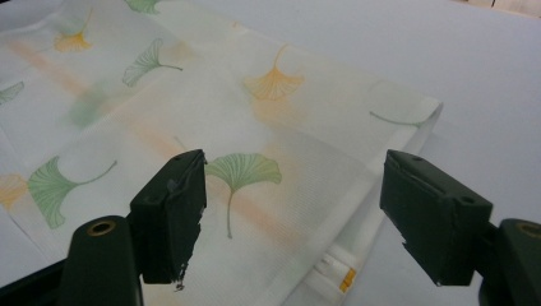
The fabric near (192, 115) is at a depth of 0.23 m.
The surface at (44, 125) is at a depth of 0.23 m.
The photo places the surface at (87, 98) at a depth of 0.25 m.
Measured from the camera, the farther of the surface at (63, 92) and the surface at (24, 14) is the surface at (24, 14).
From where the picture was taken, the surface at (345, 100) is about 0.23 m away.
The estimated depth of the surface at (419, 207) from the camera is 0.08 m.
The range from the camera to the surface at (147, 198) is 0.07 m.
